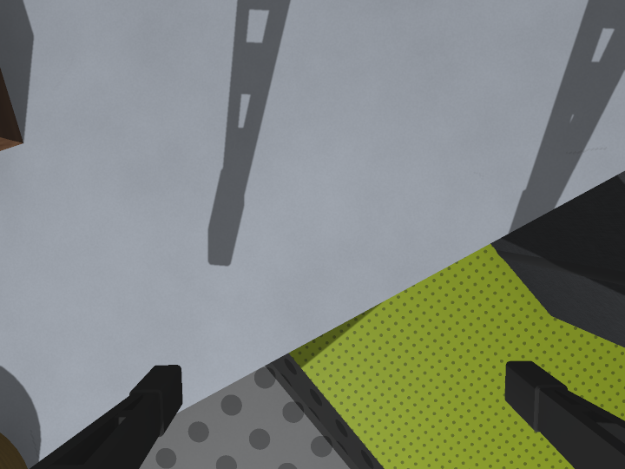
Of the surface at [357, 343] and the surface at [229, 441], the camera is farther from the surface at [357, 343].
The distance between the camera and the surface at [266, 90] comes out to 6 in.
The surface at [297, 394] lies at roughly 6 in from the camera.
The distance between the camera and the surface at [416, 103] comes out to 6 in.
